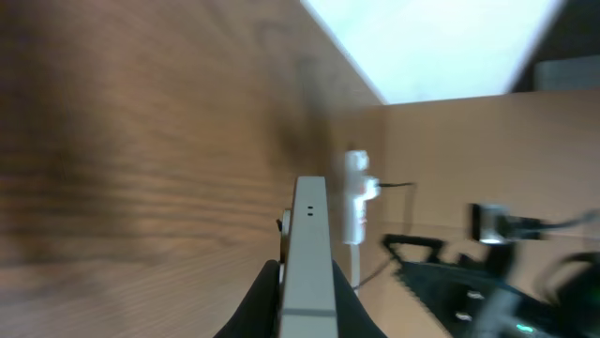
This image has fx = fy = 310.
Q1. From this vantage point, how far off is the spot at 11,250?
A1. 161 millimeters

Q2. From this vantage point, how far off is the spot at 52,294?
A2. 177 millimeters

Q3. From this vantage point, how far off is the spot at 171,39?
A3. 252 millimeters

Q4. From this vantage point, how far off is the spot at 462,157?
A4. 954 millimeters

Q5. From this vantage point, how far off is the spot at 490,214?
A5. 305 millimeters

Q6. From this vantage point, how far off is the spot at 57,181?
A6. 179 millimeters

